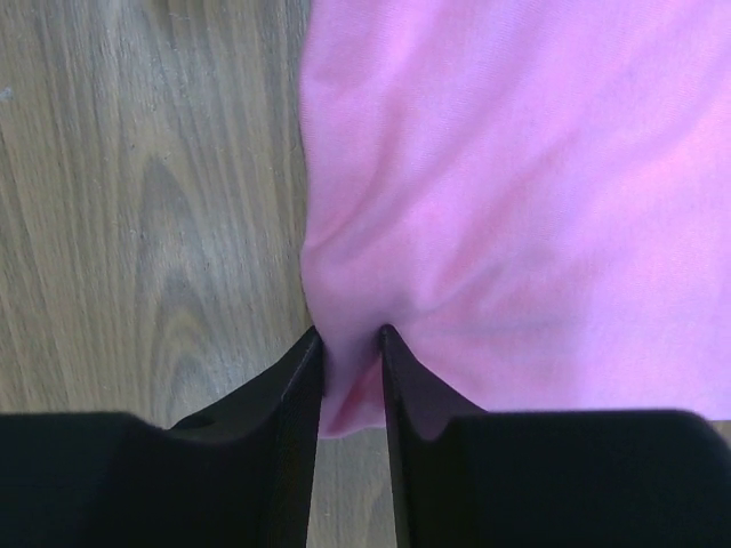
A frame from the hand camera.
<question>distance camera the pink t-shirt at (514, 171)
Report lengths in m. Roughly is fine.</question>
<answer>0.14 m from the camera.</answer>
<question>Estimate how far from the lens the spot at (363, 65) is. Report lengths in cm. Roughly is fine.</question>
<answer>It's 13 cm away.</answer>
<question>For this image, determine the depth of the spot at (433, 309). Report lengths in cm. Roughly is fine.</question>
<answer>Looks like 15 cm.</answer>
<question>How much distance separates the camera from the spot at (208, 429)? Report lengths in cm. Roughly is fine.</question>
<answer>The camera is 7 cm from the spot at (208, 429).</answer>
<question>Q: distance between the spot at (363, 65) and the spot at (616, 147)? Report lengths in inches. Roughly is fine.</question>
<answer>Just about 3 in.</answer>
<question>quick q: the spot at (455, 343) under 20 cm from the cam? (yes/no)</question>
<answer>Yes.</answer>
